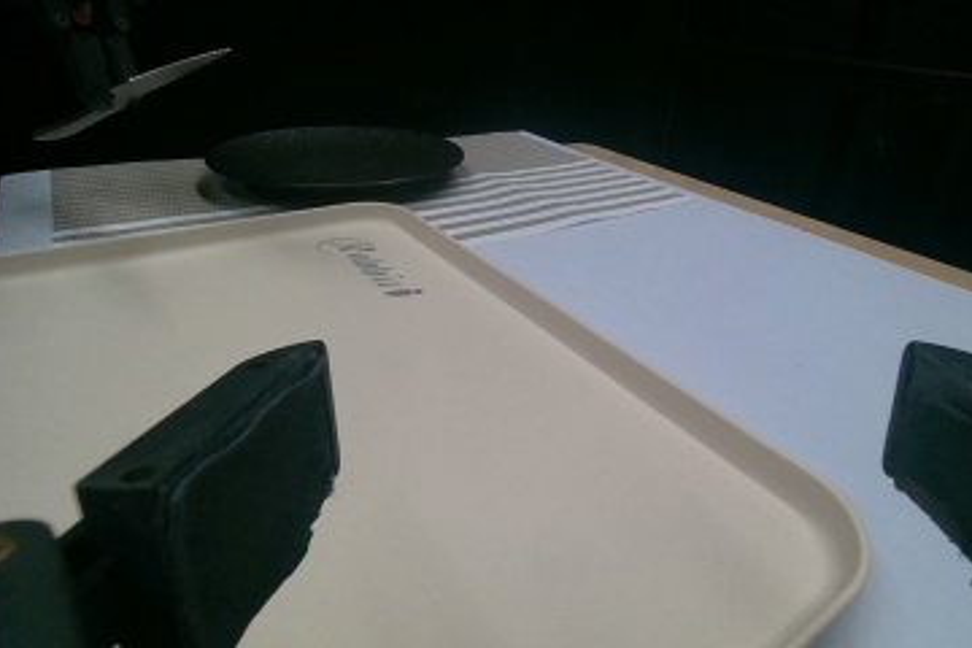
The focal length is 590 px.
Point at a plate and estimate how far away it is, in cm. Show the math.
Pixel: (333, 160)
Edges: (206, 160), (463, 160)
Size in the image = 463 - 206 = 257 px
Physical size: about 20.8 cm
Distance from the camera = focal length * physical size / size in the image = 590 * 20.8 / 257 = 47.8 cm
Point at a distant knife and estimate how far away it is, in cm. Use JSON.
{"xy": [130, 85], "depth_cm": 35.6}
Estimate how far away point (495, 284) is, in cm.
32.2
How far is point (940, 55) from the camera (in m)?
1.203
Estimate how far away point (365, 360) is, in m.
0.261
